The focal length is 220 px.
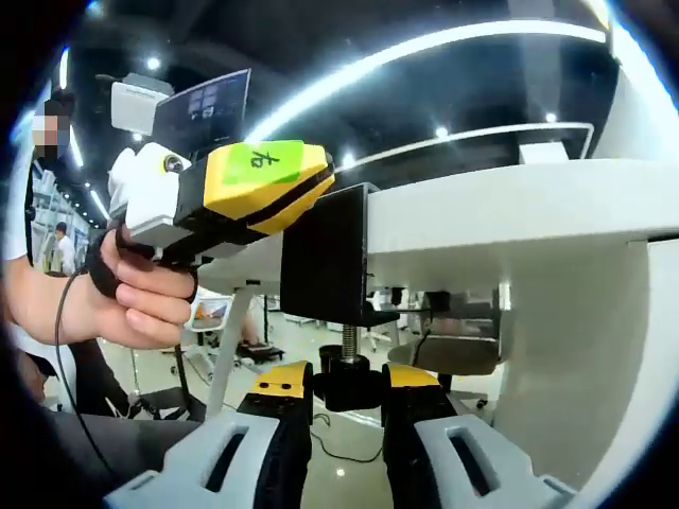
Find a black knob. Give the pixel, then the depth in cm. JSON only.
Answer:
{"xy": [349, 384], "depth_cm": 9.3}

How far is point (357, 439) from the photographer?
29.95 inches

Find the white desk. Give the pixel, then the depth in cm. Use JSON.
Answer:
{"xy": [509, 213], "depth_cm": 5.4}

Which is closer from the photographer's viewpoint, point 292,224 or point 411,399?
point 411,399

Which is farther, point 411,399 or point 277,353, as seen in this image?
point 277,353

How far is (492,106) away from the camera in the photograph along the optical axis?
193.5 centimetres

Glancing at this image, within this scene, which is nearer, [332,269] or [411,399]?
[411,399]

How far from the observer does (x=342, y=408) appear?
8.8 cm

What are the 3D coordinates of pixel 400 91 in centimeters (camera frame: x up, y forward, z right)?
(192.0, 206.4, 58.7)

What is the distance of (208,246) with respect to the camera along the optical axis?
0.106 meters

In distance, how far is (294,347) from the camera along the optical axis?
7.071 ft

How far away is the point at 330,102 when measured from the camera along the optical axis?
2274mm

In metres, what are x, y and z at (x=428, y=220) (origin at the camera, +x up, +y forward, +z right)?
(0.012, 0.071, 0.026)

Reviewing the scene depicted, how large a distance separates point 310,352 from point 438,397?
7.320 feet

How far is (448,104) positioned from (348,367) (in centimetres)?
305.8

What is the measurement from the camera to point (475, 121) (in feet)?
7.426

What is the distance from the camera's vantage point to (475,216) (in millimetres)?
61

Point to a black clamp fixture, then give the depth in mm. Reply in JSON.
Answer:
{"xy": [323, 255], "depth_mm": 93}

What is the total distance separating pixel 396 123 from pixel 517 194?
10.368 feet

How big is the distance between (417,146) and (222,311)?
319.3 cm
